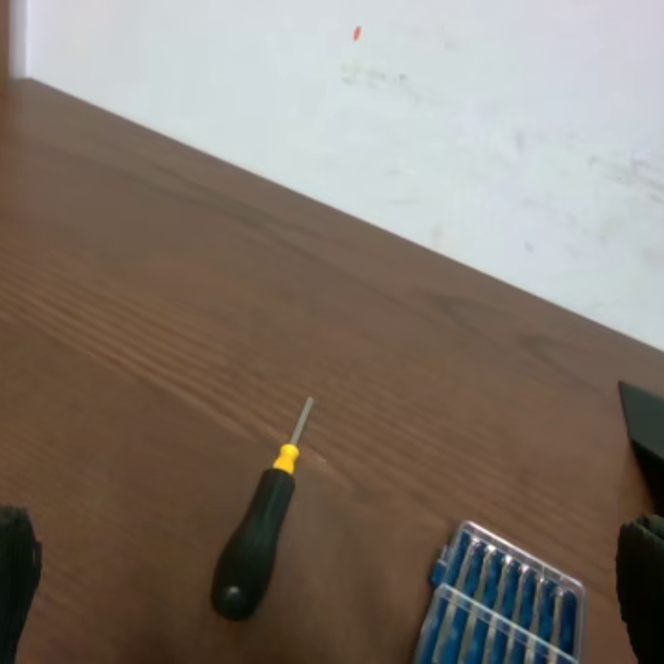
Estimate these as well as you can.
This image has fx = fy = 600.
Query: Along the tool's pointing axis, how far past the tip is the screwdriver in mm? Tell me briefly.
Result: I'd say 120 millimetres.
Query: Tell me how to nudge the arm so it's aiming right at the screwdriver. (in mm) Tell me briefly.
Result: The offset is 35 millimetres to the left and 126 millimetres down.
